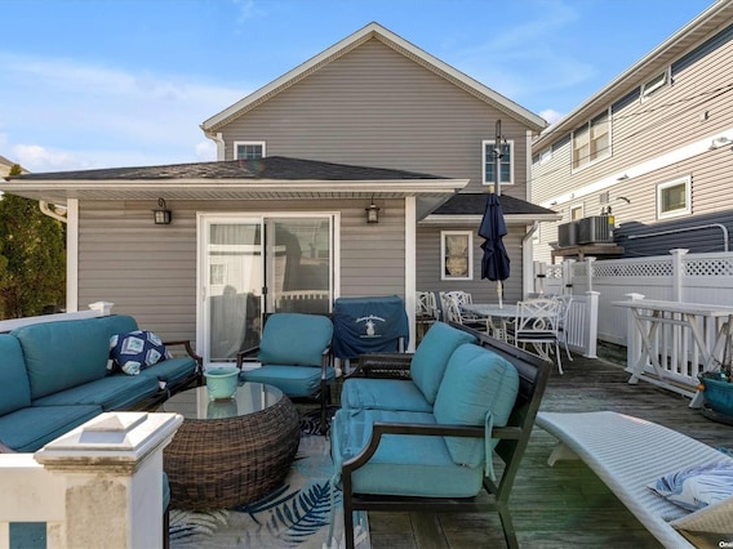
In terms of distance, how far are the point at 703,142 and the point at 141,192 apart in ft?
34.4

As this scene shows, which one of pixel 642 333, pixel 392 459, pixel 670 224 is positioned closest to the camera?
pixel 392 459

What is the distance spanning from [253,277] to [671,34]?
9761 millimetres

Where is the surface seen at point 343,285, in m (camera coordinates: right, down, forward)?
(-0.30, 0.14, 5.32)

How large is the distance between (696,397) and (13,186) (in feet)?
25.4

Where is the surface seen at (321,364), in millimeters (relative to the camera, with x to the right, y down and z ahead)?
(-453, 901, 4049)

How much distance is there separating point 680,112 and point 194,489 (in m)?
11.4

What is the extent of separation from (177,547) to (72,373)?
1997 millimetres

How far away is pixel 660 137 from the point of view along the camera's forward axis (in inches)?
377

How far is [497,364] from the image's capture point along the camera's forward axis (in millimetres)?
1998

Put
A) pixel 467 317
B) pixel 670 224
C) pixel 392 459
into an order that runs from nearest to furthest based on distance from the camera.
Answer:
pixel 392 459 < pixel 467 317 < pixel 670 224

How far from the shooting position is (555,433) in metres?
2.78

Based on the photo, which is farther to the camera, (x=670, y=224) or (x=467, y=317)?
(x=670, y=224)

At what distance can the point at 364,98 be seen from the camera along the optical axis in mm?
9620

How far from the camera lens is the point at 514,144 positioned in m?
9.69

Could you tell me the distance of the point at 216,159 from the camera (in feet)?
33.0

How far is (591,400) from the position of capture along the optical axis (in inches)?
179

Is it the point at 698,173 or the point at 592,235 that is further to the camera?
the point at 592,235

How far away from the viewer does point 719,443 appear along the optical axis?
338 centimetres

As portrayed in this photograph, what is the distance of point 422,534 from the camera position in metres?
2.18

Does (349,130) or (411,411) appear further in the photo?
(349,130)

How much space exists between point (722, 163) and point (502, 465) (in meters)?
8.69

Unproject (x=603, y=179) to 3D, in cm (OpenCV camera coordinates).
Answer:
(663, -267, 1158)
